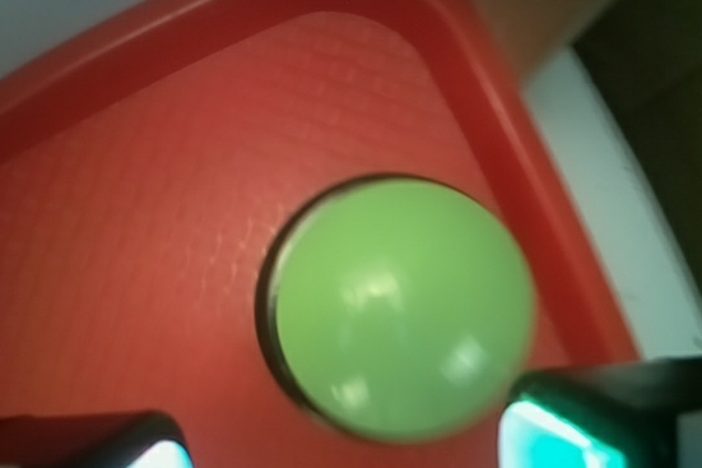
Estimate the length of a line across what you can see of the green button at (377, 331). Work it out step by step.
Real size ≈ 7.4 cm
Edge pixels: (316, 416), (474, 200)
Apparent size = √((474 - 316)² + (416 - 200)²) = 268 px
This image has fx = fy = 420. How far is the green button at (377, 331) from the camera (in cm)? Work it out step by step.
Depth = focal length × real size / apparent size = 420 × 7.4 / 268 = 11.6 cm
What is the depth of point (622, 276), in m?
0.16
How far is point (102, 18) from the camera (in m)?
0.12
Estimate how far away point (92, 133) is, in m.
0.14
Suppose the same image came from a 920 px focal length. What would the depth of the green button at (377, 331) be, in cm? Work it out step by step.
Depth = focal length × real size / apparent size = 920 × 7.4 / 268 = 25.4 cm
